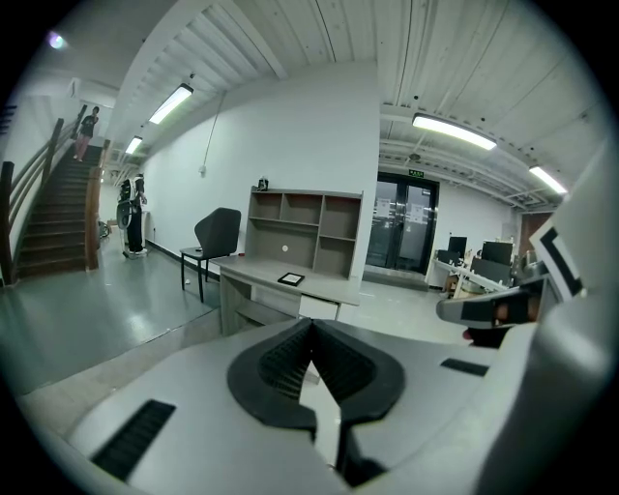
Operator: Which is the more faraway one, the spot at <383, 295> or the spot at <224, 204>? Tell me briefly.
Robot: I'd go with the spot at <383, 295>.
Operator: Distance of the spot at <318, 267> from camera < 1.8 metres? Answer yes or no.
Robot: Yes
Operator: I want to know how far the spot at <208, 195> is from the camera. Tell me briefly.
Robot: 1.48 metres, roughly.
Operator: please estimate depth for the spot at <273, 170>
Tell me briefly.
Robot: Close to 1.19 metres.
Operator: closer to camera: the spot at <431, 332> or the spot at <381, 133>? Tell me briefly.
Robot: Looks like the spot at <431, 332>.
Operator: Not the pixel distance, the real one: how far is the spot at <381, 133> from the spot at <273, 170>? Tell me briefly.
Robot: Roughly 2.31 metres.
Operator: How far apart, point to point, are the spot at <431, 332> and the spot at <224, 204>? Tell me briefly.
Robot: Somewhere around 2.99 metres.
